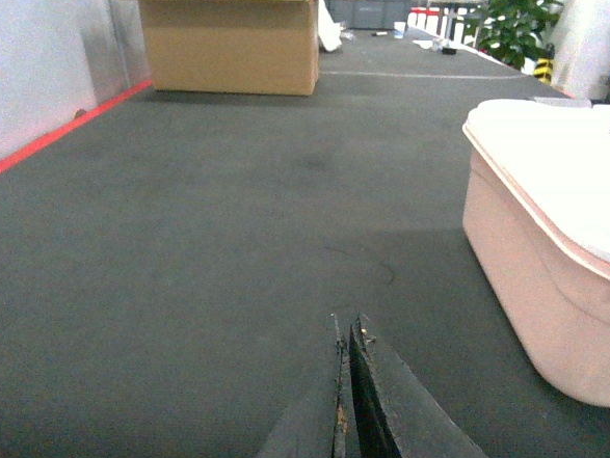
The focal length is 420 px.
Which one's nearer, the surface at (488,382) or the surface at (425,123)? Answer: the surface at (488,382)
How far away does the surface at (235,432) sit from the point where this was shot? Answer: roughly 12.3 inches
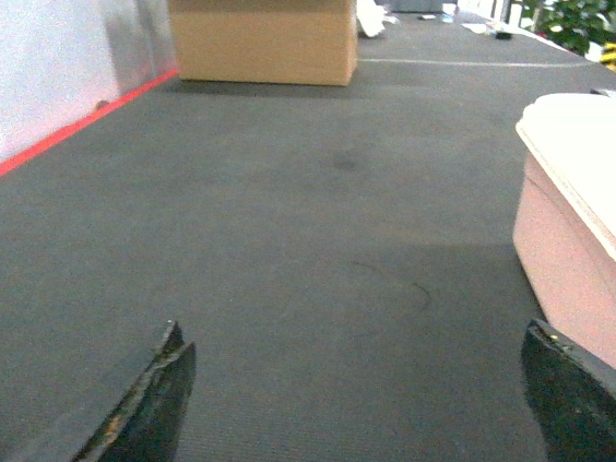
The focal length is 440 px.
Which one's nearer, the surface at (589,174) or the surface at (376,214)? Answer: the surface at (589,174)
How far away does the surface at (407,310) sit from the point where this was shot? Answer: roughly 16.3 inches
